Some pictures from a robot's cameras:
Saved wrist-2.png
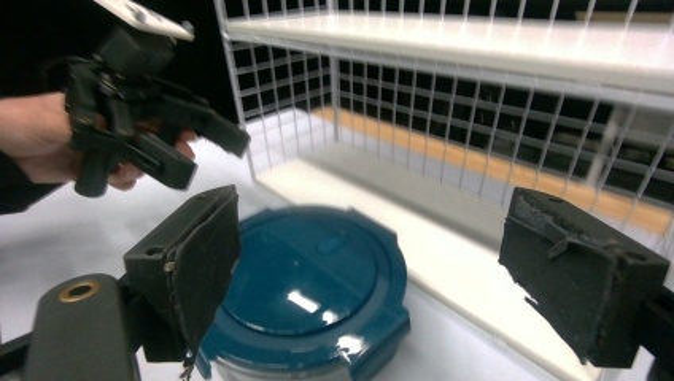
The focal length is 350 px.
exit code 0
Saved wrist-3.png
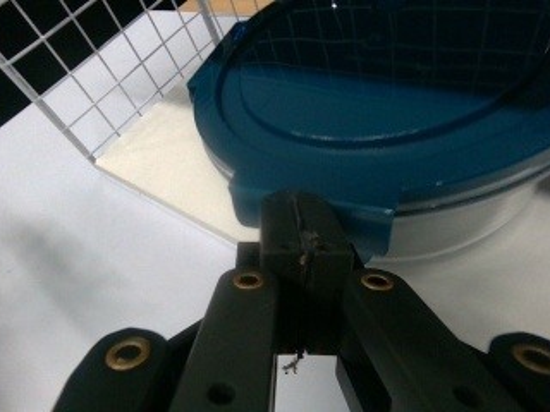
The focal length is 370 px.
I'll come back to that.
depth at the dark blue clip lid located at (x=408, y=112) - 0.102 metres
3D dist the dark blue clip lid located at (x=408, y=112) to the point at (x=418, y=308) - 0.057 metres
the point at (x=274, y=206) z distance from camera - 0.090 metres
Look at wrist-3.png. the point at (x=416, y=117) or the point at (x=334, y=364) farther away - the point at (x=334, y=364)
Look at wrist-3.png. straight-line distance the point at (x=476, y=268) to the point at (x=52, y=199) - 0.288 metres
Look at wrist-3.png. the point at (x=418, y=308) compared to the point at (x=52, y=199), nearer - the point at (x=418, y=308)
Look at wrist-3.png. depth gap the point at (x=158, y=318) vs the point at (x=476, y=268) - 0.042 metres
